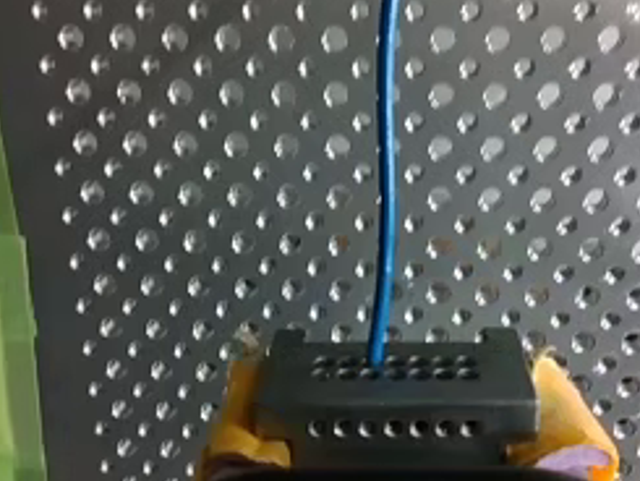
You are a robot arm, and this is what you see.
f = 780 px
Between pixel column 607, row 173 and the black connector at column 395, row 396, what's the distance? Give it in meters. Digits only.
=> 0.202
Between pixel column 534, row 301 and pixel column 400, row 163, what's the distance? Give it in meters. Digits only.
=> 0.080
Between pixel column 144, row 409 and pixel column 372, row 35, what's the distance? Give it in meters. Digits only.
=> 0.189
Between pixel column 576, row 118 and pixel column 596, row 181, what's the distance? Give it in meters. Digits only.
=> 0.025
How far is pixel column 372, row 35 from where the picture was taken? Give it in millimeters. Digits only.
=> 292
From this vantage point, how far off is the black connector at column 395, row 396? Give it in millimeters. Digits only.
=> 124
